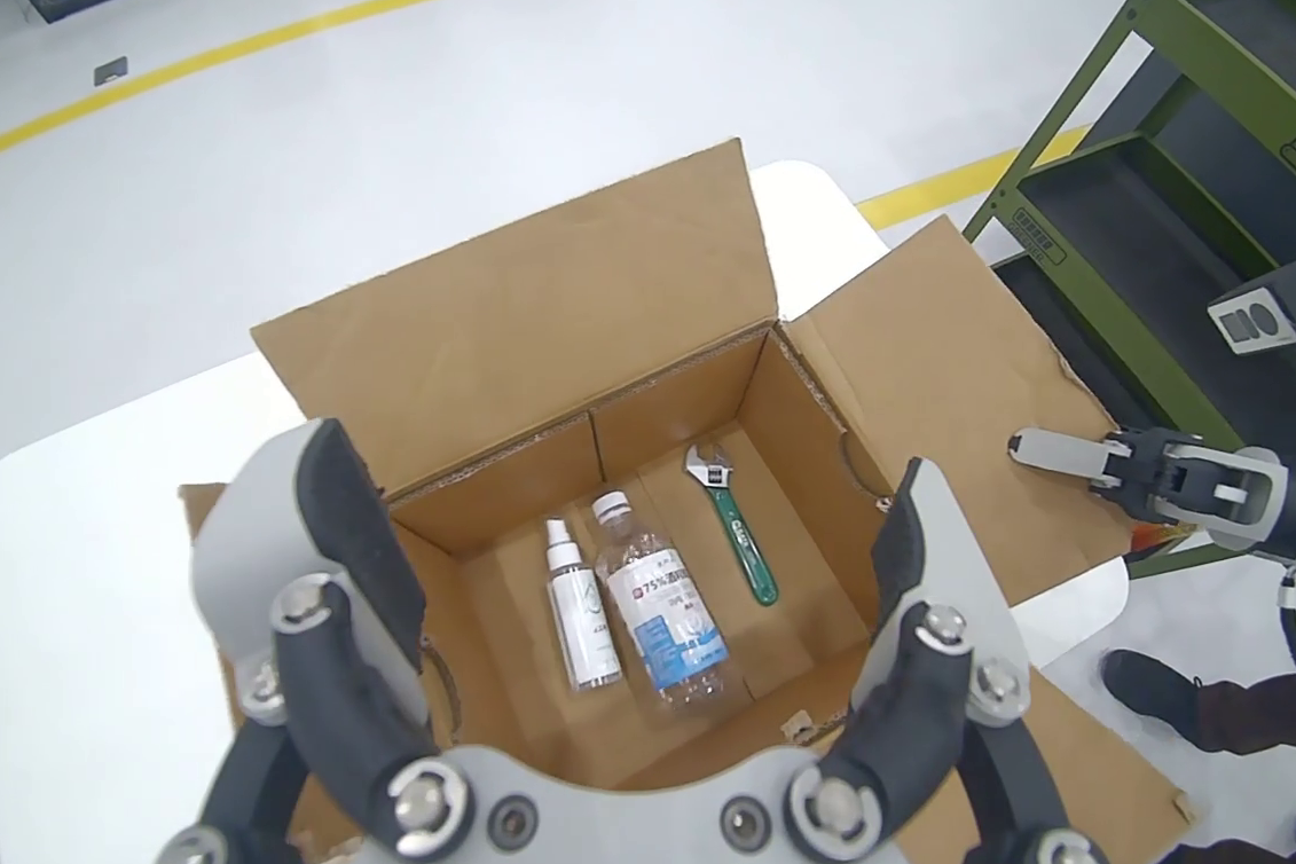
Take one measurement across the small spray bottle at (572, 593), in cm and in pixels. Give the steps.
Physical size ~ 12.9 cm
Opposite edges: (550, 518), (599, 686)
Size in pixels = sqrt((599 - 550)**2 + (686 - 518)**2) = 175 px
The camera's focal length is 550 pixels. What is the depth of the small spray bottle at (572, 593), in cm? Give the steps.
Distance = focal length * physical size / size in pixels = 550 * 12.9 / 175 = 40.5 cm
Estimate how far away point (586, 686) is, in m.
0.40
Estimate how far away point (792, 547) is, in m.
0.44
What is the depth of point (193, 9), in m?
1.70
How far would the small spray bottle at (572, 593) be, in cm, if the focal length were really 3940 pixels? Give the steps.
Distance = focal length * physical size / size in pixels = 3940 * 12.9 / 175 = 290.4 cm
